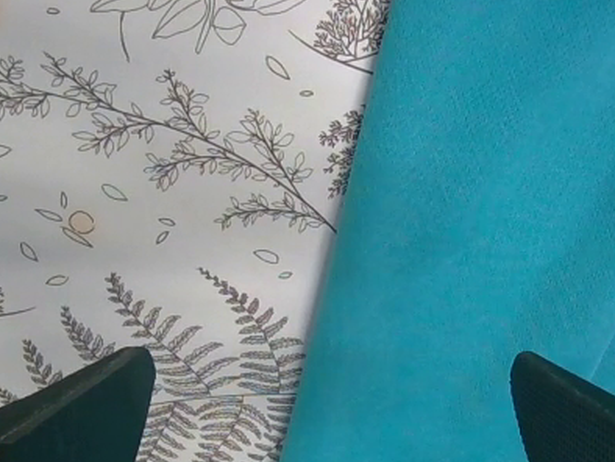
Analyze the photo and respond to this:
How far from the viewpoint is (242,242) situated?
0.20 metres

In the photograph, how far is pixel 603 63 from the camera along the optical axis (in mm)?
193

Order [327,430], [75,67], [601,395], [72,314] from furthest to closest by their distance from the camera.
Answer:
[327,430] > [72,314] > [75,67] > [601,395]

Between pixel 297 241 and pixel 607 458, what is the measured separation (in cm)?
12.7

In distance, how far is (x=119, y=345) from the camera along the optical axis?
0.21 metres

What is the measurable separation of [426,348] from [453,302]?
2.0cm

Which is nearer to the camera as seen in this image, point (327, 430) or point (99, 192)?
point (99, 192)

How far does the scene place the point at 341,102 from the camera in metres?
0.19

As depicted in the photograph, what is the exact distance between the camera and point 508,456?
237mm

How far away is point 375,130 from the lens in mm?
193

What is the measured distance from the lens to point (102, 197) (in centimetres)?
19.2

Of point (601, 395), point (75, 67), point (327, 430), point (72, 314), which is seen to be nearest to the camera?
point (601, 395)

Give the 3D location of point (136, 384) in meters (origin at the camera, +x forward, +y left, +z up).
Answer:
(0.140, 0.040, -0.036)

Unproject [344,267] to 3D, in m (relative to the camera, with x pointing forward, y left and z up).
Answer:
(0.206, -0.012, -0.013)

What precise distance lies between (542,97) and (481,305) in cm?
7.2

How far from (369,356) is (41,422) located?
138 millimetres

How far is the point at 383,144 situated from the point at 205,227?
0.06 m

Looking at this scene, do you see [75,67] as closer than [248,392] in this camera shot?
Yes

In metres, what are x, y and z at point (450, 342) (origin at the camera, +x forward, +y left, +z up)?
(0.218, -0.052, -0.041)

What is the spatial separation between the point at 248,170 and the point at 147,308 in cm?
5.7

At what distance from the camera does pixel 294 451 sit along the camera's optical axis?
8.87 inches

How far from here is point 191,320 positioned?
208mm

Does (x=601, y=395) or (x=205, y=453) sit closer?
(x=601, y=395)
